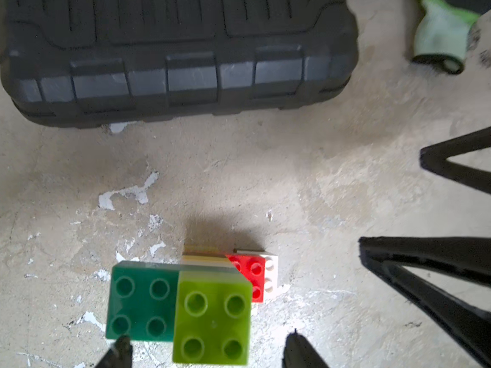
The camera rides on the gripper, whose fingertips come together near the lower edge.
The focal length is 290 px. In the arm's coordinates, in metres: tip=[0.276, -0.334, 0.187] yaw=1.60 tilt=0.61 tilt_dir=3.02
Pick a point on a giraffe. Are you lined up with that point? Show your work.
Giraffe: at (197, 311)
Spot straight below the gripper: (210, 334)
Error right in the image ≈ -0.005 m
Error up in the image ≈ 0.008 m
Image right, in the arm's axes = (cos(yaw), sin(yaw)) = (cos(1.60), sin(1.60)) = (-0.029, 1.000)
Image up, in the arm's axes = (-sin(yaw), cos(yaw)) = (-1.000, -0.029)
Move = error right × image right + error up × image up = -0.005 × (-0.029, 1.000) + 0.008 × (-1.000, -0.029) = (-0.008, -0.005) m
Goal = tip + move = (0.276, -0.334) + (-0.008, -0.005) = (0.268, -0.339) m
Length of the move = √((-0.008)² + (-0.005)²) = 0.009 m
Lined up (within 0.02 m)? 0.009 < 0.02, so yes
